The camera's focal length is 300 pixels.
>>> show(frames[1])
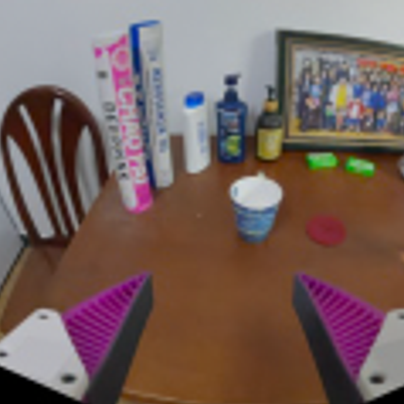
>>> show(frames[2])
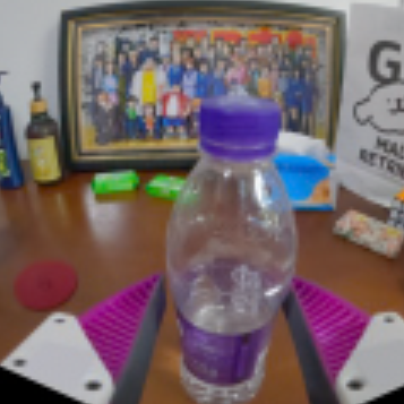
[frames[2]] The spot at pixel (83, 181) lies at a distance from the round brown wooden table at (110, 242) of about 21.7 cm.
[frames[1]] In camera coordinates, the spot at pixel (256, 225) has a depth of 53.4 cm.
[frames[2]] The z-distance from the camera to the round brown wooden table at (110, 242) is 40.6 cm.
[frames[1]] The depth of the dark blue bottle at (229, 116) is 70.6 cm.
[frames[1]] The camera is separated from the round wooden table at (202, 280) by 52.1 cm.
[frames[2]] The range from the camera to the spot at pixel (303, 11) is 48.6 cm.
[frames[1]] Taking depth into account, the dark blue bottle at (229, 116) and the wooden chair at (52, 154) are 57.6 cm apart.
